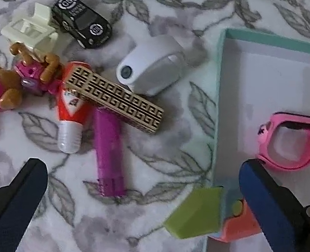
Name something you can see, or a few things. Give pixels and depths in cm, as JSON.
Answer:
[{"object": "black car", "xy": [83, 20], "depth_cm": 20.6}, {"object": "pink watch", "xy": [290, 140], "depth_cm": 19.9}, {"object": "green block", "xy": [197, 214], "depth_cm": 13.8}, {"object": "purple tube", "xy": [108, 153], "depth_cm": 18.8}, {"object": "patterned bar", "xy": [115, 100], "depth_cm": 18.4}, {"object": "red-white bottle", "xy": [70, 122], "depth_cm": 18.6}]

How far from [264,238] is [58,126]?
203 mm

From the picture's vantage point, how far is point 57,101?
0.192 meters

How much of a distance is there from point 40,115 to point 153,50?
117mm

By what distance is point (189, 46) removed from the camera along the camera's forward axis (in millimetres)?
224

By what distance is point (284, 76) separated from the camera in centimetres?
21.5

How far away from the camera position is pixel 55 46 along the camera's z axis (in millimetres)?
222

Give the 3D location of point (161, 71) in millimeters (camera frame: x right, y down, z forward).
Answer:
(6, -44, 196)

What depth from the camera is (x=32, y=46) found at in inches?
7.47

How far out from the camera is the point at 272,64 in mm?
218

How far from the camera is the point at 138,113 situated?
0.188m

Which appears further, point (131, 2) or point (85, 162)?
point (131, 2)

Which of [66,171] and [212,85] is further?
[212,85]

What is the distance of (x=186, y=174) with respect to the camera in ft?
0.638

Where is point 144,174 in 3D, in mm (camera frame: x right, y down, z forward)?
(-8, 39, 194)

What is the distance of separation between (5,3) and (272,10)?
0.331 meters

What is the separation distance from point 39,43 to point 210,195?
0.188 metres

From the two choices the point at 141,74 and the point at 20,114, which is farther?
the point at 20,114
